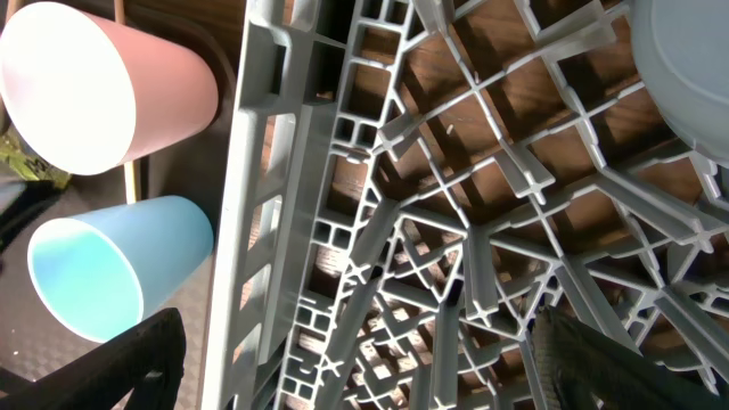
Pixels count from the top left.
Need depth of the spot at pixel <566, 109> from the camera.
19.7 centimeters.
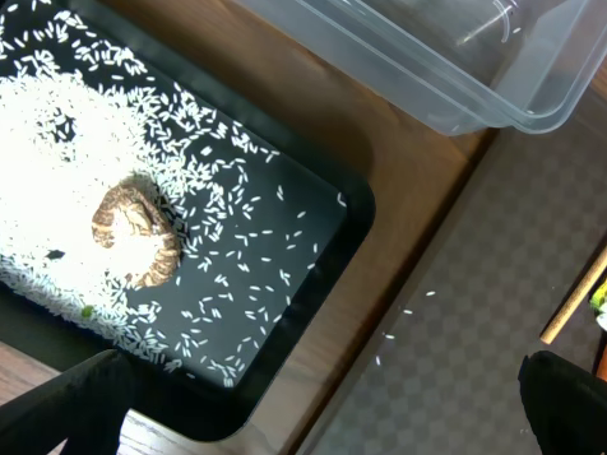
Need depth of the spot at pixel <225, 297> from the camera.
28.2 centimeters.
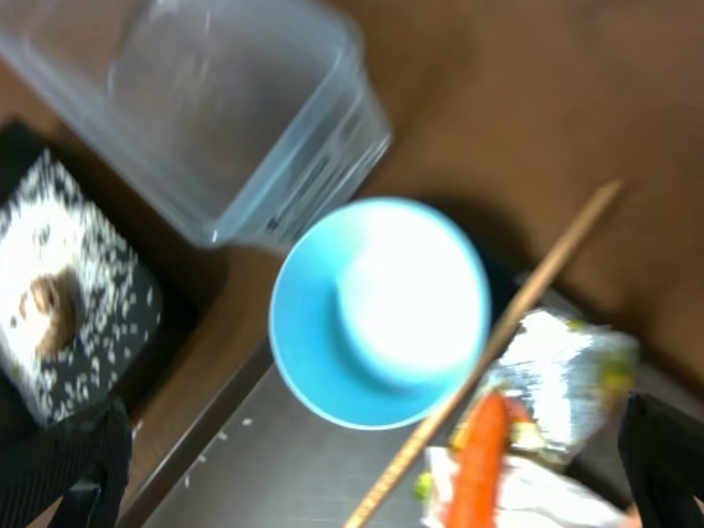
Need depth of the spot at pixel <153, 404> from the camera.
35.6 centimeters.
